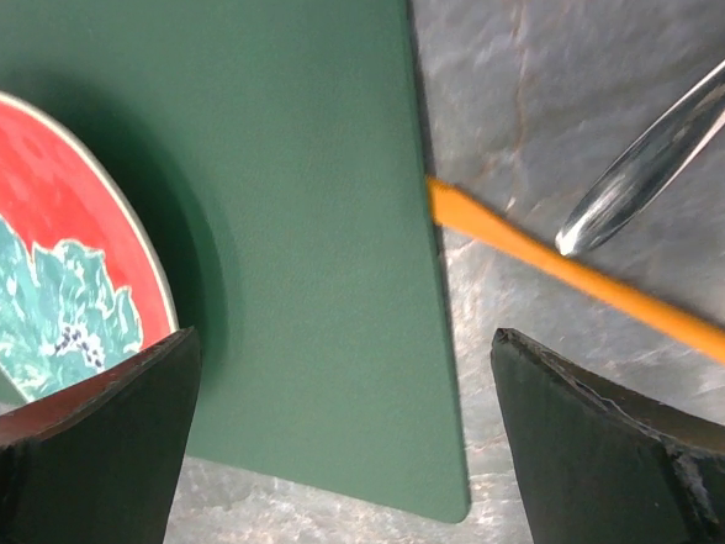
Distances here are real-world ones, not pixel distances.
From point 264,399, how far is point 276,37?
0.175 m

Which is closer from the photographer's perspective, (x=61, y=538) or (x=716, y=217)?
(x=61, y=538)

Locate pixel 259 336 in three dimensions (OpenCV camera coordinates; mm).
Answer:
(-51, 32, 263)

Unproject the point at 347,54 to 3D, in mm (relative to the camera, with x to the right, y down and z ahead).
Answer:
(-6, -77, 190)

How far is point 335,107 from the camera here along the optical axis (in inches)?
7.86

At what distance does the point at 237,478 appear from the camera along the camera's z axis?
320mm

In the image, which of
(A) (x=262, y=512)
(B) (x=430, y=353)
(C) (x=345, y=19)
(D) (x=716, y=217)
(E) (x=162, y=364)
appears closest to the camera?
(E) (x=162, y=364)

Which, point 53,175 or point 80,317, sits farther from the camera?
point 80,317

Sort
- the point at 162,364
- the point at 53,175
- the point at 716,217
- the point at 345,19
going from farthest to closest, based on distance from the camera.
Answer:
the point at 53,175 → the point at 345,19 → the point at 716,217 → the point at 162,364

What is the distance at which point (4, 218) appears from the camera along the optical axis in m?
0.316

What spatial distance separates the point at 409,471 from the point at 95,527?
0.184m

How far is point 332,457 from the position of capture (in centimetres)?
27.2

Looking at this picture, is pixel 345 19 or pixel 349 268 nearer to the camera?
pixel 345 19

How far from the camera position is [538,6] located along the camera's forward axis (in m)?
0.158

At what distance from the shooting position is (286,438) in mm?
283

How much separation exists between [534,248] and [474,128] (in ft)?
0.148

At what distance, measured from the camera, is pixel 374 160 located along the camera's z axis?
0.200 metres

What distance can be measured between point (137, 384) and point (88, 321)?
241 millimetres

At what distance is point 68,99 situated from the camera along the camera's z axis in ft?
0.878

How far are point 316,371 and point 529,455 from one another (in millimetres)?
147

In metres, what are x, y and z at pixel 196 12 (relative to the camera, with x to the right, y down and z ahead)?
(-0.067, -0.104, 0.213)

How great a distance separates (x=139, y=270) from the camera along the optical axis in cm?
25.7

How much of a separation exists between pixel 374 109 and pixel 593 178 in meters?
0.078
